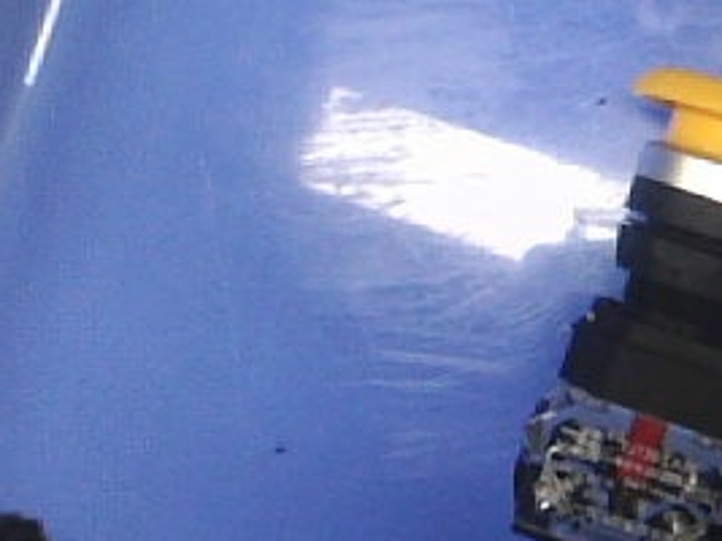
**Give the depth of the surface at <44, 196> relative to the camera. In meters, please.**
0.252

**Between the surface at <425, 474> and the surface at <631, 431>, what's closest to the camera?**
surface at <631, 431>

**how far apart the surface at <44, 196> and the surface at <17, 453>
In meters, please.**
0.048

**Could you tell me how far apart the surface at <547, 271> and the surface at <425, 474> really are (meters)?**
0.042

